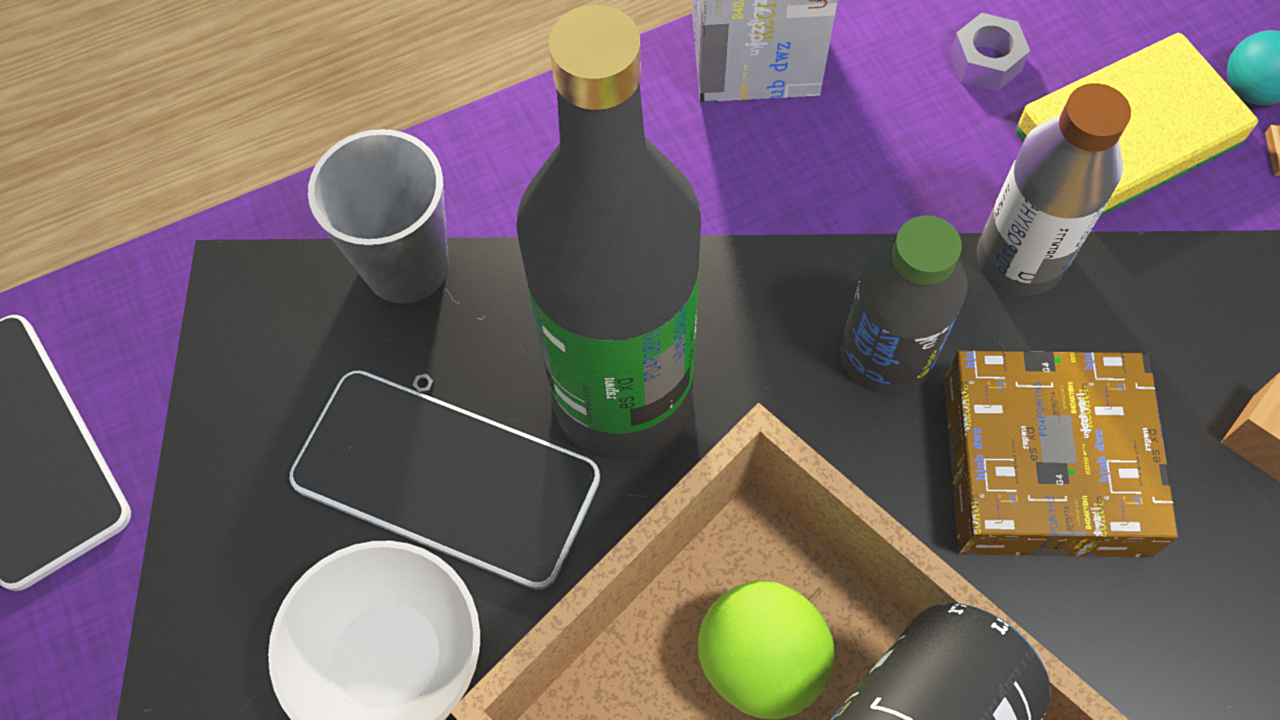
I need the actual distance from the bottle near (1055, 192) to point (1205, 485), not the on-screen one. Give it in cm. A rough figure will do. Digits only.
18
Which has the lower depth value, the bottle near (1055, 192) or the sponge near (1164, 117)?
bottle
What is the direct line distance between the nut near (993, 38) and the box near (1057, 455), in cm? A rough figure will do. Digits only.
28
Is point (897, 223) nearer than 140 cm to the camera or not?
Yes
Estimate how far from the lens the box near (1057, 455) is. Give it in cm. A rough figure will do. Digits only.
63
